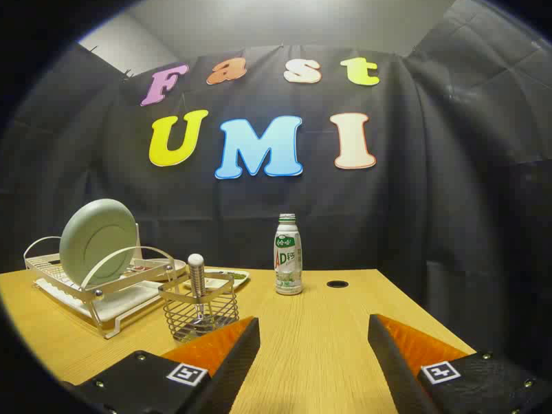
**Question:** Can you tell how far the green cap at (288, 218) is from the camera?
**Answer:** ~48.8 cm

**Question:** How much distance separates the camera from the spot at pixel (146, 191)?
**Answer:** ~90.8 cm

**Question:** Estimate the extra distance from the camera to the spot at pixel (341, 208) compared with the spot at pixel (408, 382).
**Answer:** ~75.9 cm

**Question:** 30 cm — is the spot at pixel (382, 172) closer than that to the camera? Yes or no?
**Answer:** No

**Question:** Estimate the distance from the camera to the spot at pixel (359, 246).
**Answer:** ~78.0 cm

